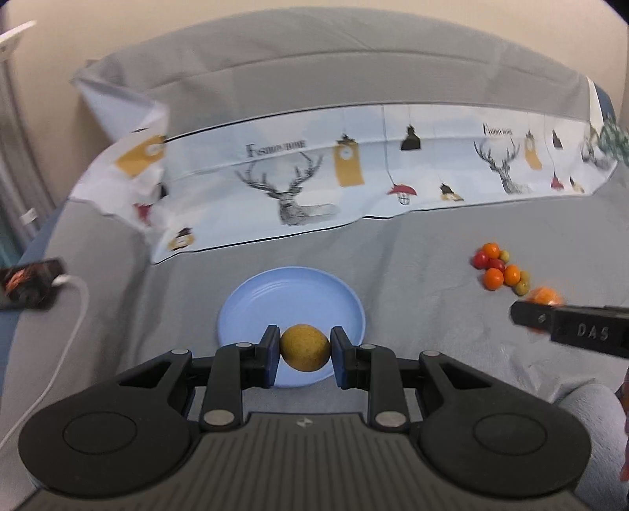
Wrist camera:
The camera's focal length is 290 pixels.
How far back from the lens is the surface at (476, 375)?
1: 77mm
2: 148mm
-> 1: 77mm
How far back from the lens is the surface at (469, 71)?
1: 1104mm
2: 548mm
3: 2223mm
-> 2: 548mm
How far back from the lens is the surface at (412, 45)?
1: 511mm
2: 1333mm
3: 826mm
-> 1: 511mm
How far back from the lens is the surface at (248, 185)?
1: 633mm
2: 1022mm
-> 1: 633mm
